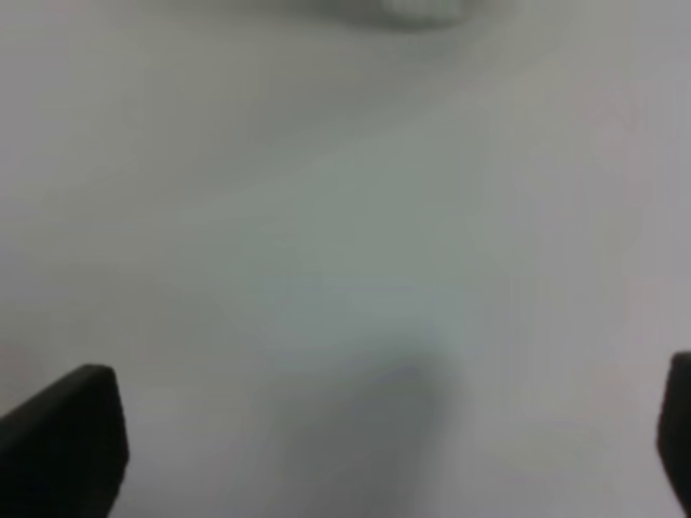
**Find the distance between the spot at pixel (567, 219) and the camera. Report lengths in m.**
0.16 m

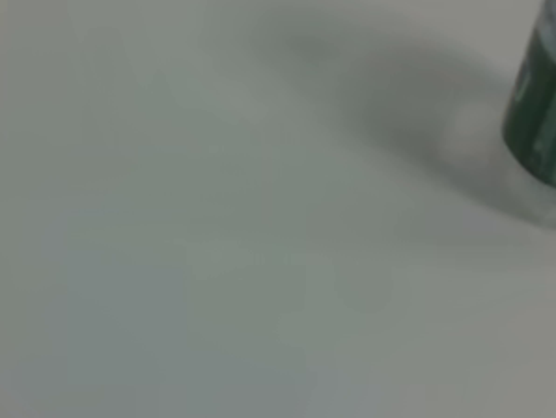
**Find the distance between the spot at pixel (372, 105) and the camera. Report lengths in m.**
0.47 m

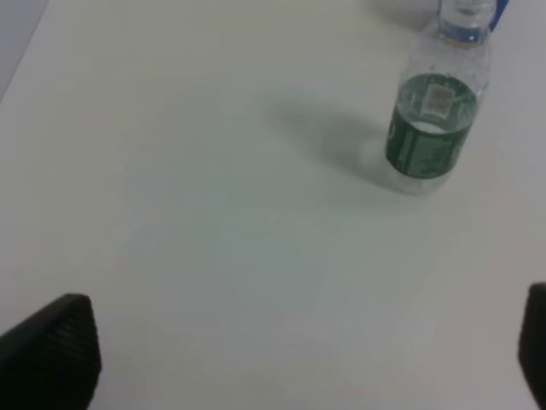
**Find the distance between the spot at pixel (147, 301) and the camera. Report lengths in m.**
0.36 m

